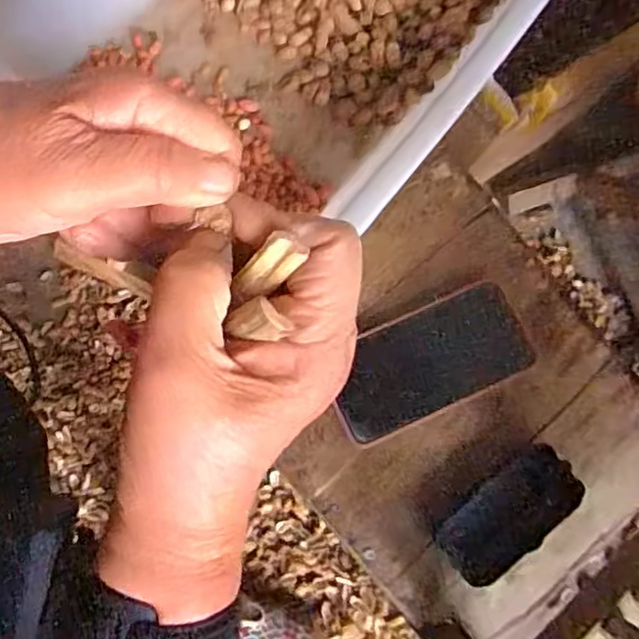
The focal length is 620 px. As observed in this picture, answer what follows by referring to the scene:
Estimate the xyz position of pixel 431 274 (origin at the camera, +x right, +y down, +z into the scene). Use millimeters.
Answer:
(89, -40, 542)

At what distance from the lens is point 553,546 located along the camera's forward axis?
535 mm

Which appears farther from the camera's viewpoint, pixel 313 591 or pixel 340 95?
pixel 313 591

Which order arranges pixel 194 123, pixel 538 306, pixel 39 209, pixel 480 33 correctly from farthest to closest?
pixel 538 306, pixel 480 33, pixel 194 123, pixel 39 209

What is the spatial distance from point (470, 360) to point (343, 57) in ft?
0.85

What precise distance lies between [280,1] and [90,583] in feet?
1.44

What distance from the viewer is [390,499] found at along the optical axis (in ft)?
1.68

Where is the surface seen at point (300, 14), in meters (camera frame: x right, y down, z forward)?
(-0.017, -0.245, 0.483)

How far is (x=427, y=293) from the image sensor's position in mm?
534

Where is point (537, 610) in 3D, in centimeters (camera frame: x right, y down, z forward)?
(15.5, 21.4, 51.9)

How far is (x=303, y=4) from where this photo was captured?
481 mm

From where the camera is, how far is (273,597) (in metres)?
0.74

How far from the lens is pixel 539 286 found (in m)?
0.55

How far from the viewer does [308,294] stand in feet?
0.66

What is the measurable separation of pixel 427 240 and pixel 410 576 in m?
0.27

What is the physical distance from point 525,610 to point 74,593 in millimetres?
387

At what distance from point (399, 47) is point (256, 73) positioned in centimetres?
11.2

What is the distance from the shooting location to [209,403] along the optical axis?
19.3 cm

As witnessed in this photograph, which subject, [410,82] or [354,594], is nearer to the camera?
[410,82]

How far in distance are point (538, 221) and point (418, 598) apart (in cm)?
57.4

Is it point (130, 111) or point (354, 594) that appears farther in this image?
point (354, 594)

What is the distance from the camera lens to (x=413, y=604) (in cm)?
50.8

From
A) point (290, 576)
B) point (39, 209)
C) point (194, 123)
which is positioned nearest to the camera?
point (39, 209)
